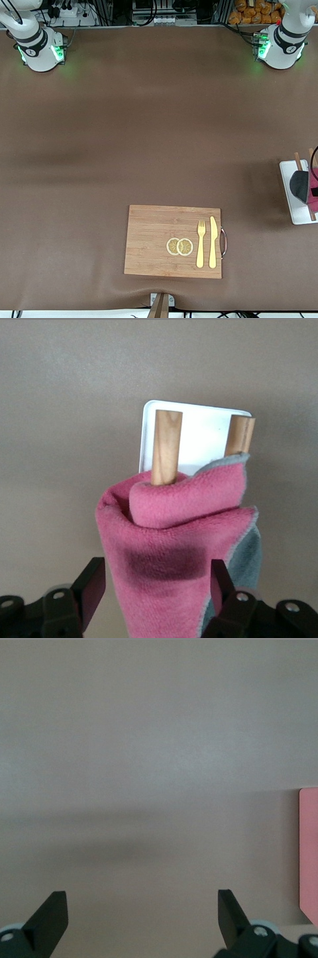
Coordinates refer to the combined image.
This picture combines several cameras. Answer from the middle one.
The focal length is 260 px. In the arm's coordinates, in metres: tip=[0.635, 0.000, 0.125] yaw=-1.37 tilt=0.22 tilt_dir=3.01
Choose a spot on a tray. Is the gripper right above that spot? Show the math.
Tray: pixel (202, 432)
Spot straight below the gripper: (157, 579)
Gap right in the picture ≈ 0.032 m
Gap up in the picture ≈ 0.079 m
Picture right, in the arm's axes = (cos(yaw), sin(yaw)) = (cos(-1.37), sin(-1.37)) = (0.199, -0.980)
Picture up, in the arm's axes = (-sin(yaw), cos(yaw)) = (0.980, 0.199)
Move = gap right × picture right + gap up × picture up = 0.032 × (0.199, -0.980) + 0.079 × (0.980, 0.199) = (0.084, -0.016) m
Goal = tip + move = (0.635, 0.000) + (0.084, -0.016) = (0.719, -0.016) m
Distance to move = √(0.084² + (-0.016)²) = 0.086 m
Lined up (within 0.02 m)? 0.086 ≥ 0.02, so no
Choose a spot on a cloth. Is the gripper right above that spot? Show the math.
Cloth: pixel (178, 519)
Spot straight below the gripper: (157, 579)
Gap right in the picture ≈ 0.014 m
Gap up in the picture ≈ 0.043 m
Picture right, in the arm's axes = (cos(yaw), sin(yaw)) = (cos(-1.37), sin(-1.37)) = (0.199, -0.980)
Picture up, in the arm's axes = (-sin(yaw), cos(yaw)) = (0.980, 0.199)
Move = gap right × picture right + gap up × picture up = 0.014 × (0.199, -0.980) + 0.043 × (0.980, 0.199) = (0.045, -0.005) m
Goal = tip + move = (0.635, 0.000) + (0.045, -0.005) = (0.680, -0.005) m
Distance to move = √(0.045² + (-0.005)²) = 0.045 m
Lined up (within 0.02 m)? 0.045 ≥ 0.02, so no
